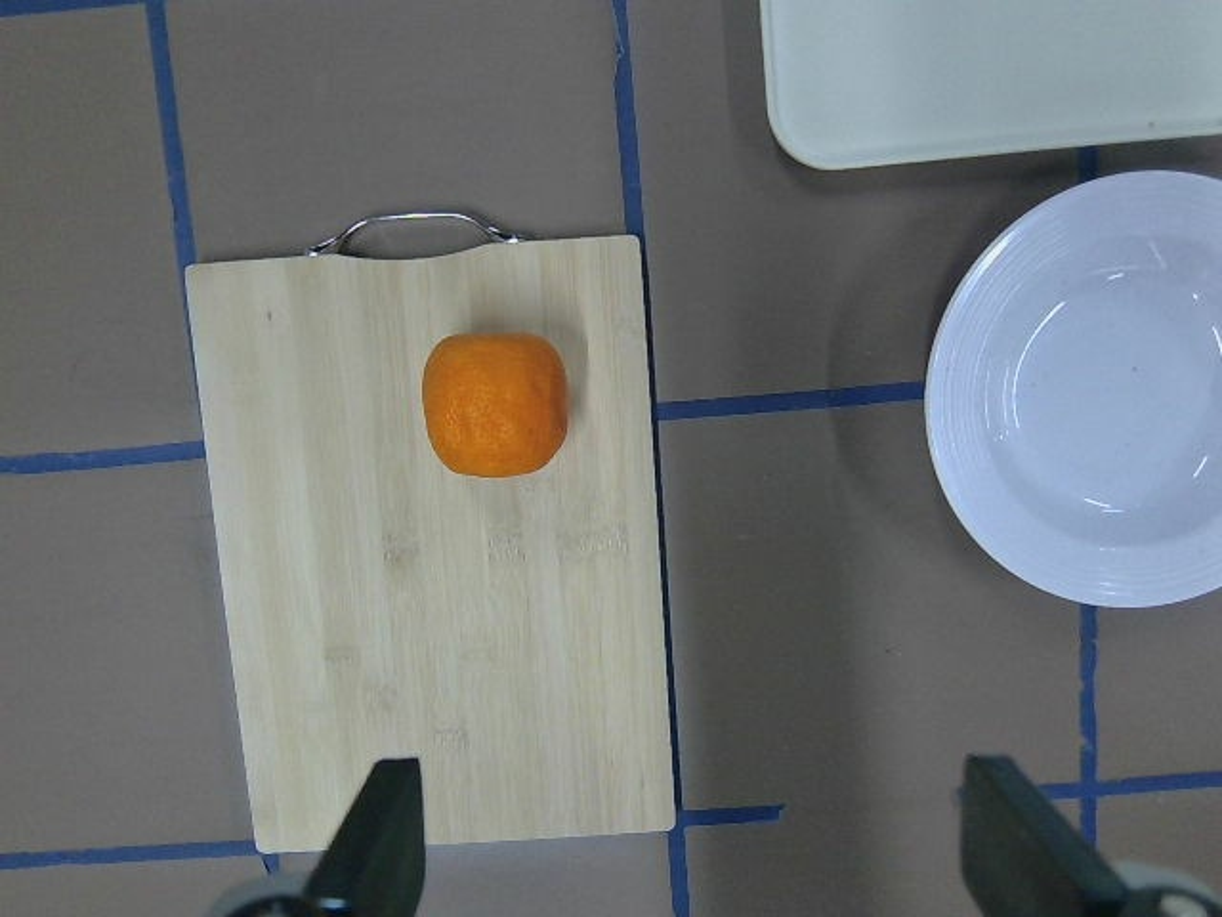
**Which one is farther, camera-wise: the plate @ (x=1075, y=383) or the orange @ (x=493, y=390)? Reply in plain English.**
The plate is more distant.

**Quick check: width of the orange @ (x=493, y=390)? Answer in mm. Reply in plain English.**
Probably around 67 mm.

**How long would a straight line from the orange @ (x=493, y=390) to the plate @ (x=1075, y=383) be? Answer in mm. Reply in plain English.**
I get 311 mm.

